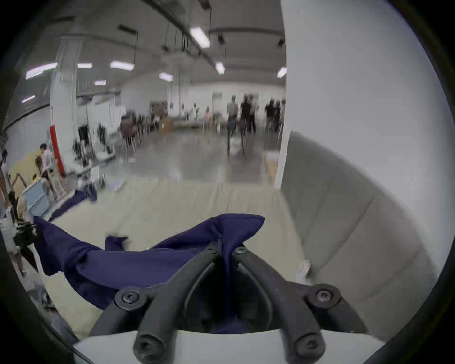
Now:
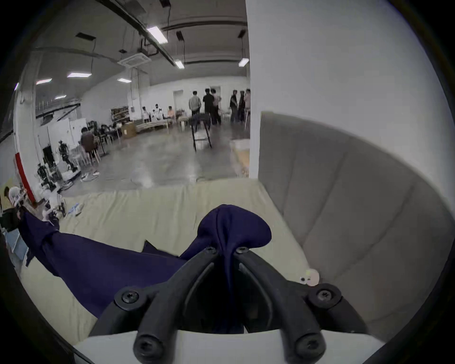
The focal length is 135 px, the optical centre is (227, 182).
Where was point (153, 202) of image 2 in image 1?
[193, 194]
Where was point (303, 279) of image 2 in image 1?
[294, 267]
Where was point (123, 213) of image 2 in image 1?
[167, 198]
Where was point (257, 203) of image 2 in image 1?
[274, 209]
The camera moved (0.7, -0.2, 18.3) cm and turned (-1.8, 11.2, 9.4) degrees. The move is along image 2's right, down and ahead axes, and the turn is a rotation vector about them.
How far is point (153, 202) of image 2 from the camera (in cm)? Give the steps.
Match in image 1: (193, 194)
Lens distortion: too large to triangulate
Depth by eye ~ 60.2 cm
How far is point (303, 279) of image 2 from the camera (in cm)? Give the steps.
Match in image 1: (294, 267)
Lens distortion: too large to triangulate
Depth by eye ~ 26.4 cm
